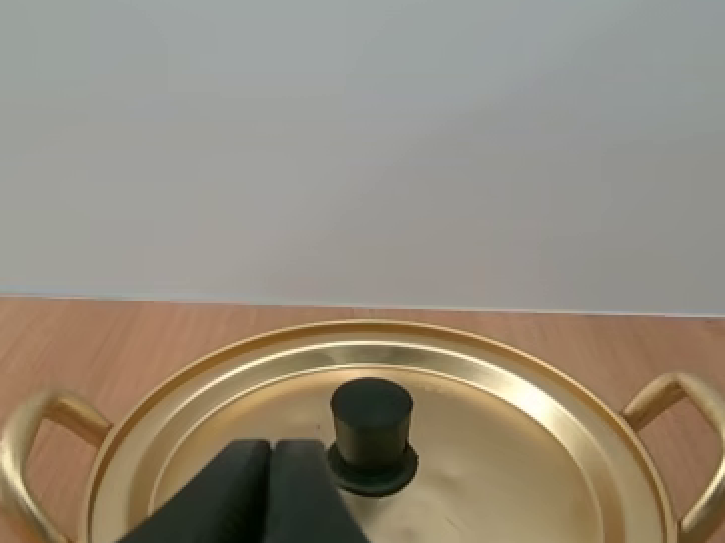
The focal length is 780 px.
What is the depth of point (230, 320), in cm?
43.3
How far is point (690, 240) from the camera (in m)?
0.43
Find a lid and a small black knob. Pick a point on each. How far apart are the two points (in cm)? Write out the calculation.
Lid: at (530, 526), depth ≈ 21.8 cm
Small black knob: at (370, 458), depth ≈ 21.9 cm
Gap in the image plane ≈ 4.9 cm
Depth gap = 21.9 - 21.8 = 0.1 cm
Total distance = √(gap in the image plane² + depth gap²) = √(4.9² + 0.1²) = 4.9 cm
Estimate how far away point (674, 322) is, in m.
0.44
